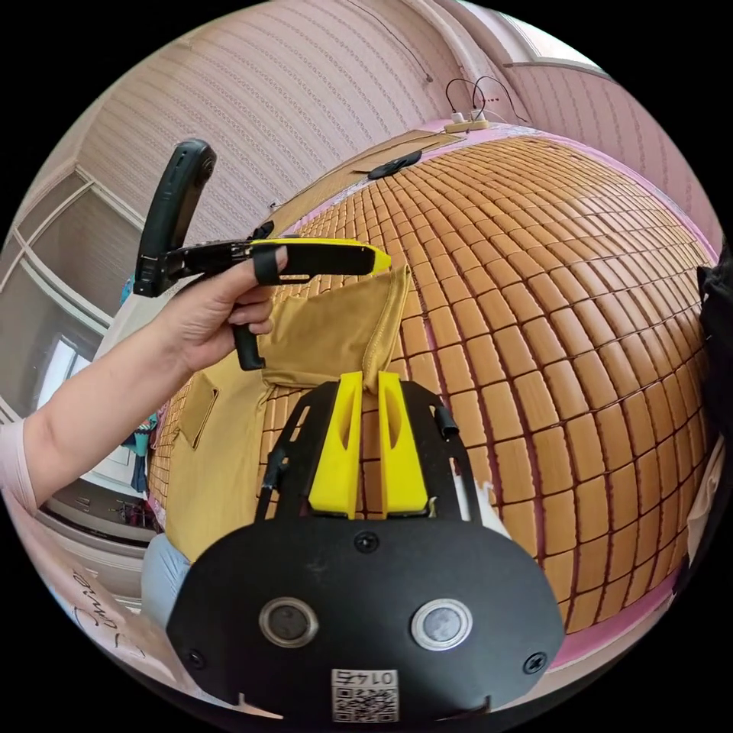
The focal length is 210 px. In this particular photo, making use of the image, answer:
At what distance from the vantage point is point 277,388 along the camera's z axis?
0.852 ft

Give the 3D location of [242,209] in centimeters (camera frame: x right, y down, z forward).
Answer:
(-90.8, -121.9, 117.1)

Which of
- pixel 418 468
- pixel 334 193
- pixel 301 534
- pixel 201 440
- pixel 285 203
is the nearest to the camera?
pixel 301 534

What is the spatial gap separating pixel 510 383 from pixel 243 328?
0.716ft

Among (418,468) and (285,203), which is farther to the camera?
(285,203)

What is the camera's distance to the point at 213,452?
291mm

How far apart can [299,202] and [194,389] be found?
98.5cm

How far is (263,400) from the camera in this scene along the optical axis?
0.264 metres

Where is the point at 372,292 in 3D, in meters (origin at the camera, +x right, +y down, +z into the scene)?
(0.009, -0.093, 0.237)

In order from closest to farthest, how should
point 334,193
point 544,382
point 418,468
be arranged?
point 418,468, point 544,382, point 334,193

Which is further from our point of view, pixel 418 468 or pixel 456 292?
pixel 456 292

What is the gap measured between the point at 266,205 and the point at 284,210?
43.5cm

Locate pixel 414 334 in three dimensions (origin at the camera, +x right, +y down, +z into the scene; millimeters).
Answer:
(45, -34, 183)

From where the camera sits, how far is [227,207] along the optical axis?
1.117m

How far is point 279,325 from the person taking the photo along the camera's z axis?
320mm

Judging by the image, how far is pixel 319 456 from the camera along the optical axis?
7.2 centimetres

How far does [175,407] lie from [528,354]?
87.3 centimetres

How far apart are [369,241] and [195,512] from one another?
54.7 centimetres

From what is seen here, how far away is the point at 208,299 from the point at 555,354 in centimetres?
24.8

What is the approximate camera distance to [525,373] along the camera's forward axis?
4.77 inches

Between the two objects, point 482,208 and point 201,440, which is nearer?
point 482,208

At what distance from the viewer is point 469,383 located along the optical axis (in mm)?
141

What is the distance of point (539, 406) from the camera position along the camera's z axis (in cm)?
10.8
